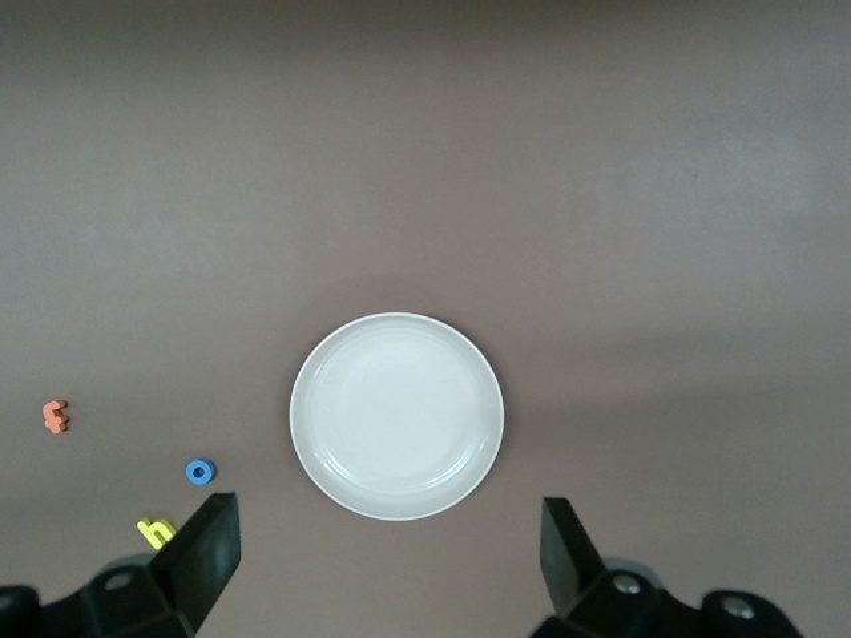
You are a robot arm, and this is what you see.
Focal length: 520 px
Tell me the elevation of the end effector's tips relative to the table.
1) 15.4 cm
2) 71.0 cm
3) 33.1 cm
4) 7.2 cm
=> 3
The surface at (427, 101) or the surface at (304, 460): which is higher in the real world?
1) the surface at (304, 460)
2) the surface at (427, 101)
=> 1
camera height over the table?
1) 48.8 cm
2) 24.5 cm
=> 1
